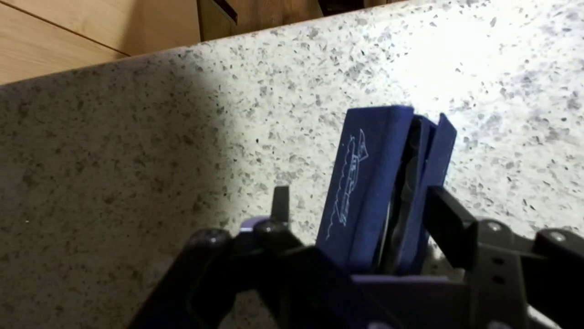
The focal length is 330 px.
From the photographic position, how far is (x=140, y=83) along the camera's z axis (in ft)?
0.858

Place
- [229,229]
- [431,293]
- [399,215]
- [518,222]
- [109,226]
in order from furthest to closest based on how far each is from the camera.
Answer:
[109,226] > [229,229] > [518,222] > [399,215] > [431,293]

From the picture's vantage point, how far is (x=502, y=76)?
0.204m

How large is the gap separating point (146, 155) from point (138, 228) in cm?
5.7

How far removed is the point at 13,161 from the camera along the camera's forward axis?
0.942 feet

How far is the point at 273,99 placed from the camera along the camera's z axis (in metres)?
0.236

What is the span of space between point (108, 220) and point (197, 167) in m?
0.087

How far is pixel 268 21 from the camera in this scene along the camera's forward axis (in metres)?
1.301

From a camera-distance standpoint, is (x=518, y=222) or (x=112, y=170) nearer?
(x=518, y=222)

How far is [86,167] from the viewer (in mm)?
271

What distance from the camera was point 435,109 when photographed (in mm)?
212

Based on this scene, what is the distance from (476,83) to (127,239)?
0.889 feet

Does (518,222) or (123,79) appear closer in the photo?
(518,222)

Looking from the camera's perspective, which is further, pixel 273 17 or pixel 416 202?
pixel 273 17

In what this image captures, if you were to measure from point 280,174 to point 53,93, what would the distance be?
0.209 metres

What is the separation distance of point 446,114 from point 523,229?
0.271 feet

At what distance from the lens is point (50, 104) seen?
281mm

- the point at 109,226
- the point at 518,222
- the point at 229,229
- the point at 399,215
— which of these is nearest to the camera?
the point at 399,215

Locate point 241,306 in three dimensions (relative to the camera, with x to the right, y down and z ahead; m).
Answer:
(-0.038, 0.100, 0.237)

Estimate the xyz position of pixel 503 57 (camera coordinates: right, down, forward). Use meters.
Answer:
(0.127, -0.065, 0.204)

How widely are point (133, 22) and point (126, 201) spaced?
74.9cm

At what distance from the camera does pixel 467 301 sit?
8.2 cm

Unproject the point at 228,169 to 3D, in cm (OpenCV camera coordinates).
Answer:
(-4.8, 0.4, 24.3)
